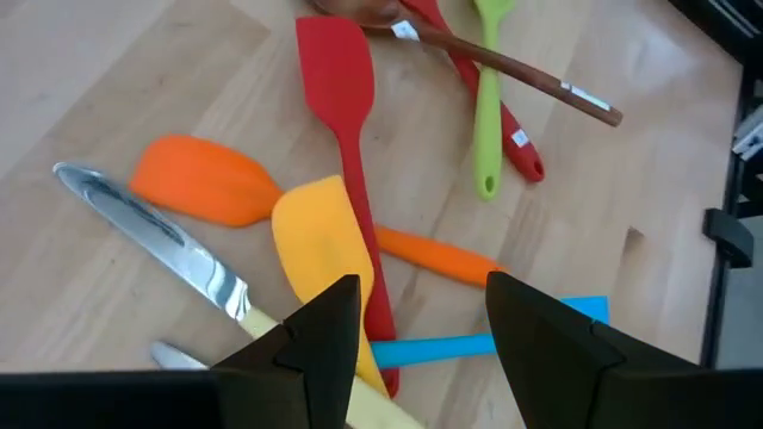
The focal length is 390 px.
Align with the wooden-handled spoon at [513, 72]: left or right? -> right
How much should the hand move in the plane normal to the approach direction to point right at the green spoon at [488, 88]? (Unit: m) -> right 0.053 m / up 0.050 m
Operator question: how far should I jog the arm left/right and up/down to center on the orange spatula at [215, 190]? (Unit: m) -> left 0.091 m / up 0.006 m
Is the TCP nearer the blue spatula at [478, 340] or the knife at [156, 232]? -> the blue spatula
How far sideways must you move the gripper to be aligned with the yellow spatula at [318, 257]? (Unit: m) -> left 0.038 m
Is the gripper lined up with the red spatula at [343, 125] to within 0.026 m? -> no
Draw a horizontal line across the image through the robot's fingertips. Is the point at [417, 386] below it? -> yes
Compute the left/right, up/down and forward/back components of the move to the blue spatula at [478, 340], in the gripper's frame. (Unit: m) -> right 0.038 m / down 0.071 m / forward 0.068 m
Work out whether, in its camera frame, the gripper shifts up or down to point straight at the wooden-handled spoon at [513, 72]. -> up
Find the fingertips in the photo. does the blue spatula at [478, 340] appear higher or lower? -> lower
